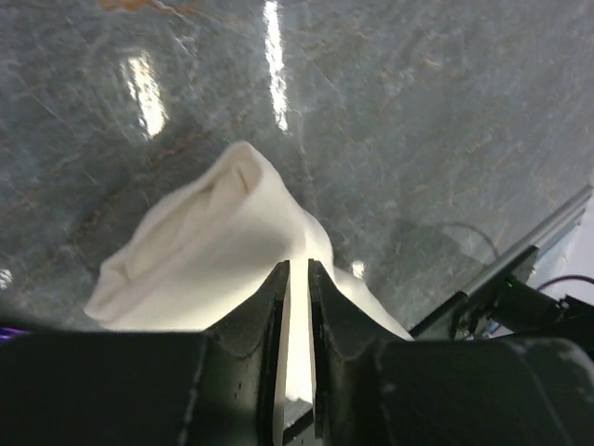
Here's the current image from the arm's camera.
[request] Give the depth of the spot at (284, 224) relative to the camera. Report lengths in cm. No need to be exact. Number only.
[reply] 15
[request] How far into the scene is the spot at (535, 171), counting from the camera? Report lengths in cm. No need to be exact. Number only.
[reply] 41
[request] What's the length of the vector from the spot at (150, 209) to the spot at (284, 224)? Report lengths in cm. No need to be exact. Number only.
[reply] 5
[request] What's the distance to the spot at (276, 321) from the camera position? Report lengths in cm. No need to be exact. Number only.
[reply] 10
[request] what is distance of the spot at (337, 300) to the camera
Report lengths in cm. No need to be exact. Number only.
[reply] 10
